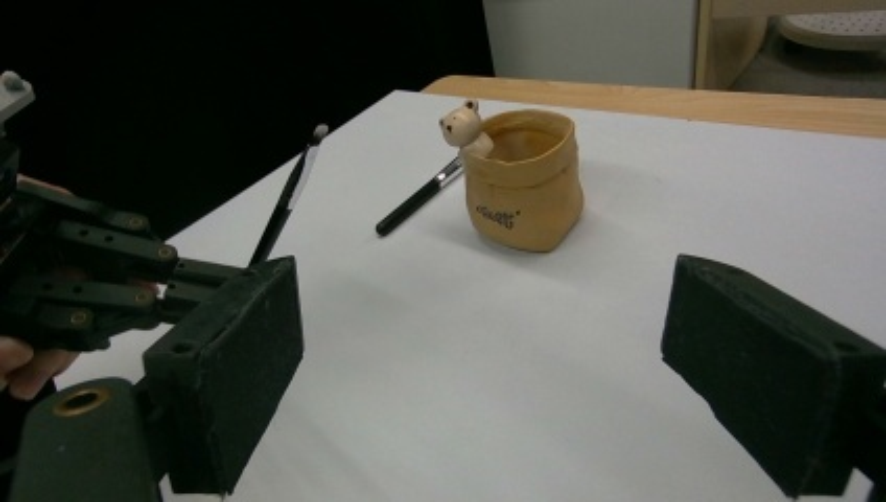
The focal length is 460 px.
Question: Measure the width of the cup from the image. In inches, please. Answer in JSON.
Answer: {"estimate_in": 2.9}

